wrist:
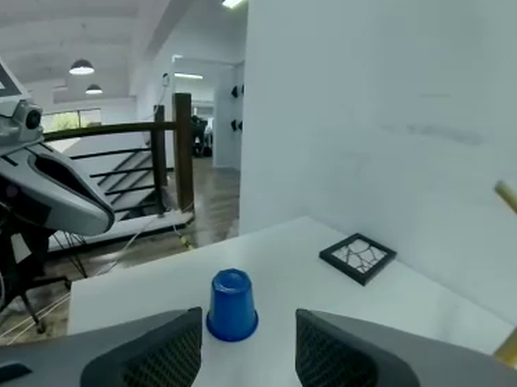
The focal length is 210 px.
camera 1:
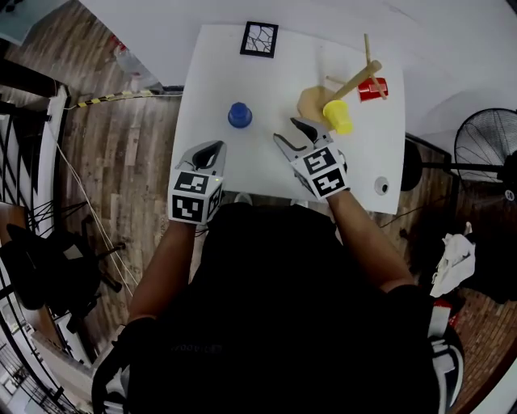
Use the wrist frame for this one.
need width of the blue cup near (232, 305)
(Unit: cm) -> 5.4
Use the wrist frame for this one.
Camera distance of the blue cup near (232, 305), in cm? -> 23.7
